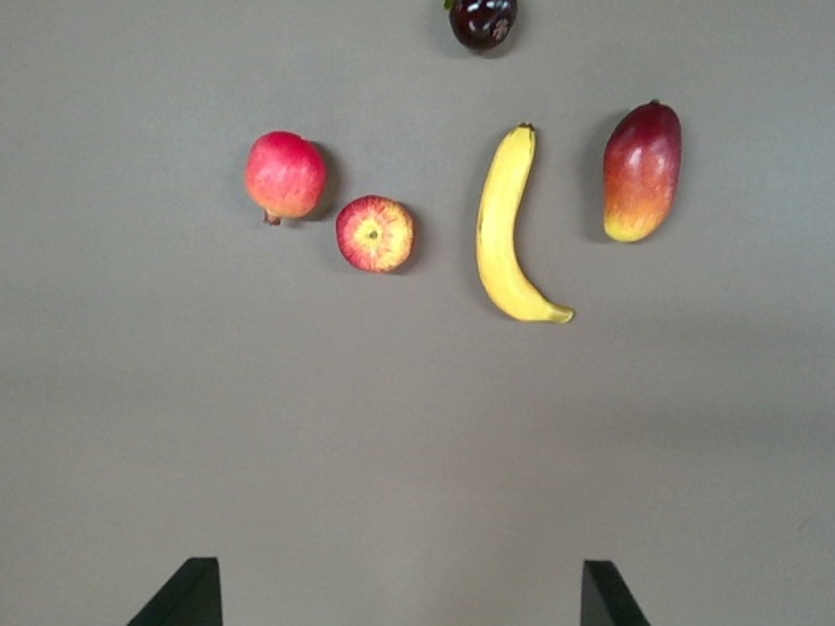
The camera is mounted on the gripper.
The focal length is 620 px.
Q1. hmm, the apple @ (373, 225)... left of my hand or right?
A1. left

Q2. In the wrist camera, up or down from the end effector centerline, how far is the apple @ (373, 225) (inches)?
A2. up by 5.9

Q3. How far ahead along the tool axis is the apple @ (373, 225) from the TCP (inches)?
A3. 16.4

